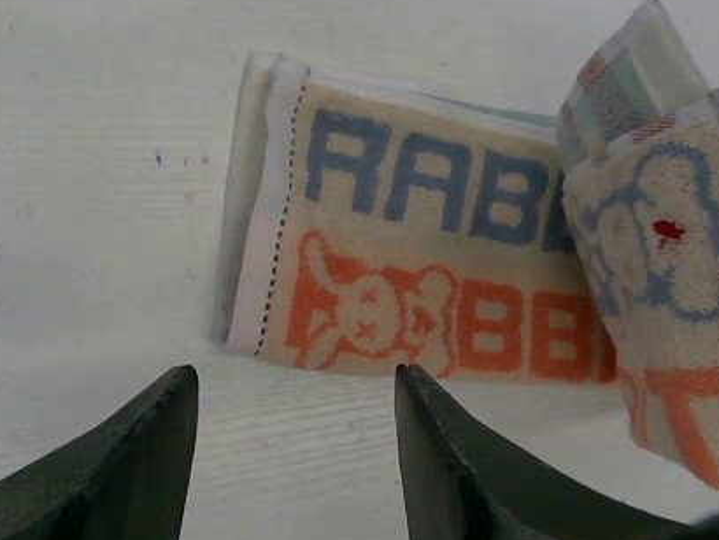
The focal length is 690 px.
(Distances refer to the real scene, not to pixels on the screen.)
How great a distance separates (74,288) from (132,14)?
0.108 metres

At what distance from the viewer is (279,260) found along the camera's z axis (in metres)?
0.281

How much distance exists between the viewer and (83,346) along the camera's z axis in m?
0.259

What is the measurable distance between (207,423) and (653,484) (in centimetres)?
24.1

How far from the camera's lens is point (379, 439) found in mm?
308

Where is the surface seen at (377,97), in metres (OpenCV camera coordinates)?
(0.008, -0.075, 0.298)

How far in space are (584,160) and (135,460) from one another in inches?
7.36

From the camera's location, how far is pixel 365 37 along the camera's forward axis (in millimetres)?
296

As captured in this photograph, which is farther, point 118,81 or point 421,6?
point 421,6

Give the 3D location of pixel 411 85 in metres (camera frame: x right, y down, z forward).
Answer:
(0.023, -0.083, 0.305)

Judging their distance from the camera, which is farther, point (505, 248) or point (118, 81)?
point (505, 248)

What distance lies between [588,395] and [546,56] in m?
0.169

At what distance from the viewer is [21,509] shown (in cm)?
7.5

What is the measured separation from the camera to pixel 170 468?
11.6 centimetres

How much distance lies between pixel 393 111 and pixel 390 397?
127mm

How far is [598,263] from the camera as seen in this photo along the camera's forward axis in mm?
238

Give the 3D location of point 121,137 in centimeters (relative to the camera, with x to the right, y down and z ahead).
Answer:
(-9.2, -5.1, 26.1)

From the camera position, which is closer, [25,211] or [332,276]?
[25,211]

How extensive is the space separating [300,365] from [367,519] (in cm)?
8.0

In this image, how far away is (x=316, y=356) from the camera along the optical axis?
28.6cm

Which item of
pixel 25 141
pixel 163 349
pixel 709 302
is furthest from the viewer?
pixel 163 349

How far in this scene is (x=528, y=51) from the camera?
32.7cm

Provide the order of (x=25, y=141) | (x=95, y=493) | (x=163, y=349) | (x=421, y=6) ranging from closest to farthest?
(x=95, y=493), (x=25, y=141), (x=163, y=349), (x=421, y=6)
